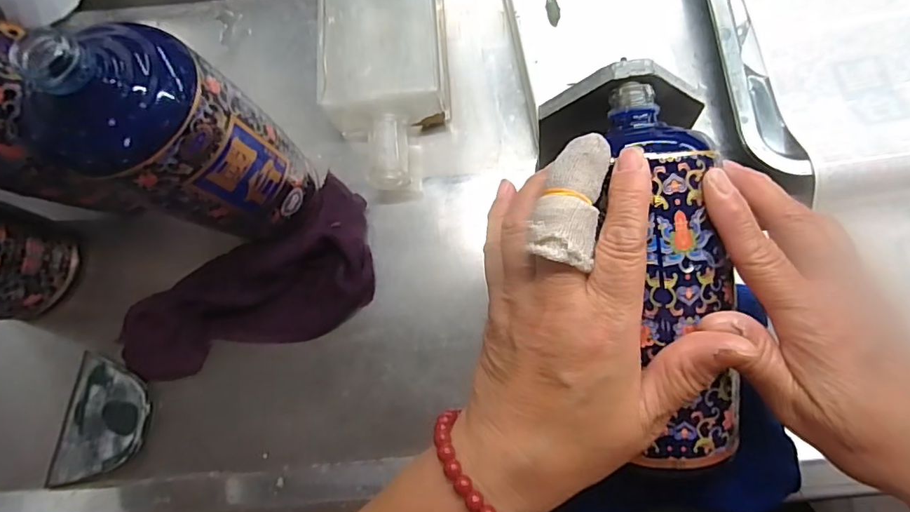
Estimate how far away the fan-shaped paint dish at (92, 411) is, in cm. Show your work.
Edge pixels: (98, 353), (58, 488)
True size ≈ 9.5 cm
Apparent size = √((98 - 58)² + (488 - 353)²) = 141 px
Focal length ≈ 510 px
Depth = focal length · true size / apparent size = 510 · 9.5 / 141 = 34.4 cm
